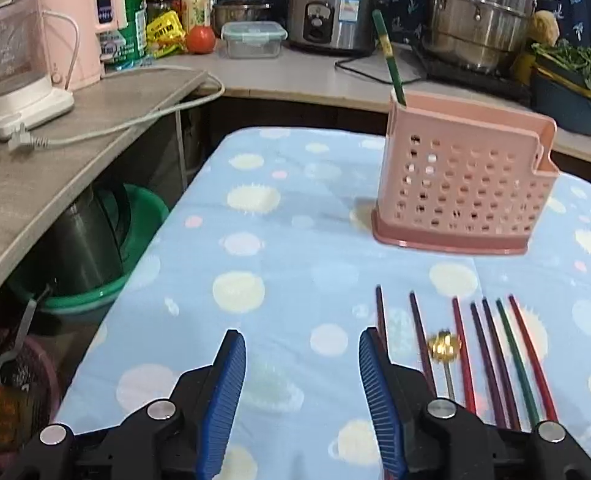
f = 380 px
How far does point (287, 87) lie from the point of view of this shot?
64.7cm.

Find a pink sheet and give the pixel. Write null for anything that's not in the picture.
null

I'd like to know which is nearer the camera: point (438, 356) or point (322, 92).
Point (438, 356).

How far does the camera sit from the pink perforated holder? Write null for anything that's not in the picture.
33.1cm.

